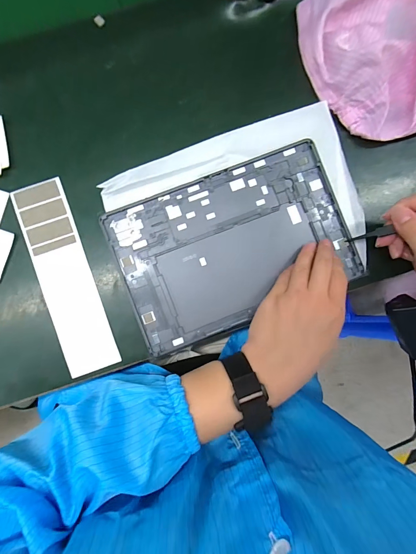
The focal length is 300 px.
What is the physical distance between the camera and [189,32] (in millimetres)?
352

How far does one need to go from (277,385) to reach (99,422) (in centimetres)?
14.4

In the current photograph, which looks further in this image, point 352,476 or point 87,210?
point 87,210

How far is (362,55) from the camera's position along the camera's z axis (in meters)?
0.307

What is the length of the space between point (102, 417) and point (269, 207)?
0.867ft

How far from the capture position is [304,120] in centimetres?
33.8

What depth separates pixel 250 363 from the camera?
254 mm

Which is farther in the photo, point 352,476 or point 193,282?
point 193,282

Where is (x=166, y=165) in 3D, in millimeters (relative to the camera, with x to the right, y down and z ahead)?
(-47, -125, 334)

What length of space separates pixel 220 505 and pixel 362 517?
9.2cm

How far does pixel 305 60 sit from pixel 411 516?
429mm

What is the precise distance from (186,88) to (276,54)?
4.52 inches

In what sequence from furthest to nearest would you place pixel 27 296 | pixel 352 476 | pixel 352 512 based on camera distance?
pixel 27 296
pixel 352 476
pixel 352 512

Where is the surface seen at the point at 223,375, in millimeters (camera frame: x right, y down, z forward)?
(13, 83, 253)

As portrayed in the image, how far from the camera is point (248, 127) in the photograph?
0.342 metres

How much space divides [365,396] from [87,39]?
1128mm

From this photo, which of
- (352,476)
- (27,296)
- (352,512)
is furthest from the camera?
(27,296)

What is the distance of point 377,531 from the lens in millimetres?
183

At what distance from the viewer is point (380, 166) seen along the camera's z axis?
36.2cm

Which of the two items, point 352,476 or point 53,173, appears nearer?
point 352,476

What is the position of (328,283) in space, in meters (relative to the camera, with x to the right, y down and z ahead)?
(0.116, 0.006, 0.289)

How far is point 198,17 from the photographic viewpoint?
354mm

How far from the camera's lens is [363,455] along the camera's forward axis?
233 millimetres
